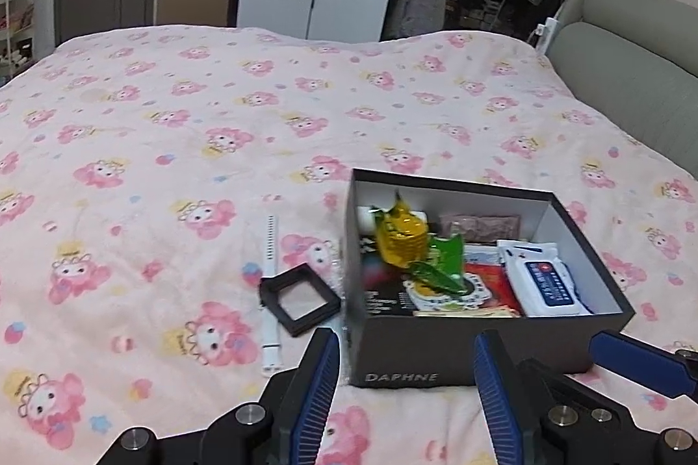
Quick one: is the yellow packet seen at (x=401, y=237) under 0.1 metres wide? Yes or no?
yes
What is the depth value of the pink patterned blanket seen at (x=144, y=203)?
~47.4 centimetres
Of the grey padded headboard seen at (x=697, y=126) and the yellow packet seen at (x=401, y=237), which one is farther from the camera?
the grey padded headboard
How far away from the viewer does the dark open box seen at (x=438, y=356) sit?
~35.1 centimetres
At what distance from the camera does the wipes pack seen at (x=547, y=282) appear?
~46.0 centimetres
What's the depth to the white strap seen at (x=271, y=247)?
~47.7 centimetres
